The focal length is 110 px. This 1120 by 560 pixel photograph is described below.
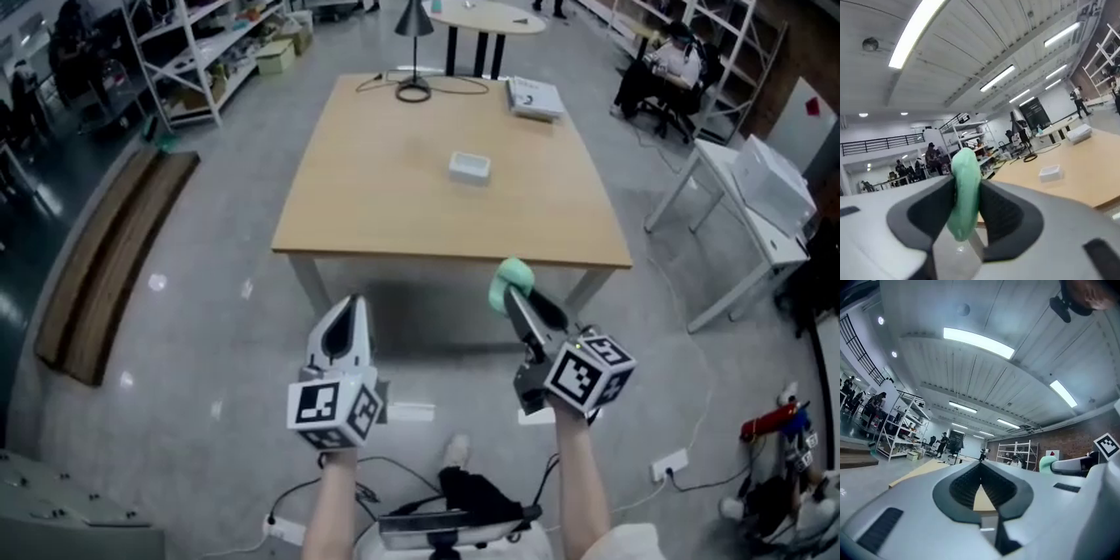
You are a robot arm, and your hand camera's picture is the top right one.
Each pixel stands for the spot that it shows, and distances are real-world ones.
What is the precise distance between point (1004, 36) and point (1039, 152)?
8.321 feet

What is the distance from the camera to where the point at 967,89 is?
324.1 centimetres

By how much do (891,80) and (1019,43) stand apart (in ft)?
10.46

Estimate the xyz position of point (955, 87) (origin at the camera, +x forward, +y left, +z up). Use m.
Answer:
(3.204, 0.746, 1.639)

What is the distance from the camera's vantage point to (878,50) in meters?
1.00

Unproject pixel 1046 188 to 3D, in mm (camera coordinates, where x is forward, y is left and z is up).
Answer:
(555, -353, -262)

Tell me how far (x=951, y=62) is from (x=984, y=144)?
9.430ft

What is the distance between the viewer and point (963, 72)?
104.46 inches

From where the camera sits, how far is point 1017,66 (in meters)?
3.43

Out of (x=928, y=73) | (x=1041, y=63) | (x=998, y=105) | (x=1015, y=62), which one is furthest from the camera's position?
(x=998, y=105)

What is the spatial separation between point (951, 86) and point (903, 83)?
1443 millimetres

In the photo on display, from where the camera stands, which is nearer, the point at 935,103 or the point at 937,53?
the point at 937,53

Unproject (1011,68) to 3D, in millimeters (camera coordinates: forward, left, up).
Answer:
(2695, -928, 1930)

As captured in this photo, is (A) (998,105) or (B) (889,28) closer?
(B) (889,28)

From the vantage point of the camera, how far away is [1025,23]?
1.64 metres

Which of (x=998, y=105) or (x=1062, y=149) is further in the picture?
(x=998, y=105)

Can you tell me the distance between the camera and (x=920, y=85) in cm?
237.3

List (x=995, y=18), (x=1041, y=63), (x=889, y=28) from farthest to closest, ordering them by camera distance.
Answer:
1. (x=1041, y=63)
2. (x=995, y=18)
3. (x=889, y=28)

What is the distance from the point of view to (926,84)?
96.63 inches

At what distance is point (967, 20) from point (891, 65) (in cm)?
147.4

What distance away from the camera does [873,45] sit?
0.66 meters

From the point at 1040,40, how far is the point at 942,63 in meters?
3.00

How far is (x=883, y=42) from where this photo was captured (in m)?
0.92
